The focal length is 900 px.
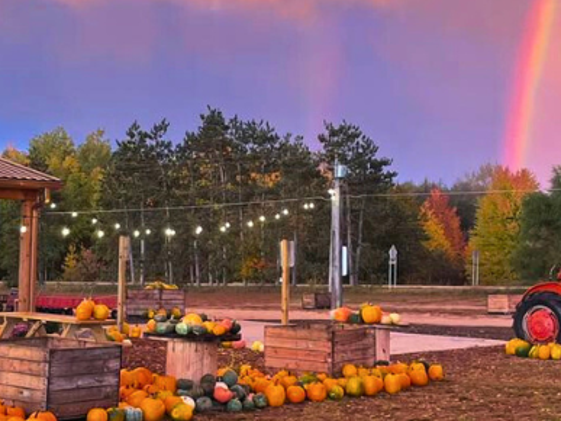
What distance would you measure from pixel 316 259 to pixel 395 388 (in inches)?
1721

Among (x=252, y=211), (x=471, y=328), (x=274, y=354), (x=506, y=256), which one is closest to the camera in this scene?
(x=274, y=354)

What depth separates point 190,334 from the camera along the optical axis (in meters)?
10.1

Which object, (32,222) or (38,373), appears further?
(32,222)

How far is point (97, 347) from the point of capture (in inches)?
330

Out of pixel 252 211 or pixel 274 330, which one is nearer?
pixel 274 330

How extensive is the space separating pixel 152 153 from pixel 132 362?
4558 cm

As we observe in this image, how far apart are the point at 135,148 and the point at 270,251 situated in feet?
38.0

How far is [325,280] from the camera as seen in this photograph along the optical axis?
2123 inches

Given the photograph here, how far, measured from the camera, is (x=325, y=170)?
5378cm

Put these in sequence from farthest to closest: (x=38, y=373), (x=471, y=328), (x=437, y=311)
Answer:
(x=437, y=311) → (x=471, y=328) → (x=38, y=373)

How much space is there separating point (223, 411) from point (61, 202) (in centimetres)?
5827

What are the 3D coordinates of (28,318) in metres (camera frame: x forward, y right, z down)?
(12.99, -3.65, 1.56)

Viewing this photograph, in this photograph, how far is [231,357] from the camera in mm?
13451

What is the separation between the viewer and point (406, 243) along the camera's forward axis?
58.2m

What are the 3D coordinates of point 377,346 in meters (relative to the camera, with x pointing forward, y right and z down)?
(11.66, 1.26, 1.76)

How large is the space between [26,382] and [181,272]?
48.3 metres

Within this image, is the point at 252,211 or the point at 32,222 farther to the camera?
the point at 252,211

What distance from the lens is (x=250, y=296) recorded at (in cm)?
4159

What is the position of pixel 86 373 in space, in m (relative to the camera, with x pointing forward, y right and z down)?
(8.20, -1.78, 1.49)

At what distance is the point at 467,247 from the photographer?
231ft

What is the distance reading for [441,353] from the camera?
14404mm

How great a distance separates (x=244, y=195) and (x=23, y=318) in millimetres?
41884
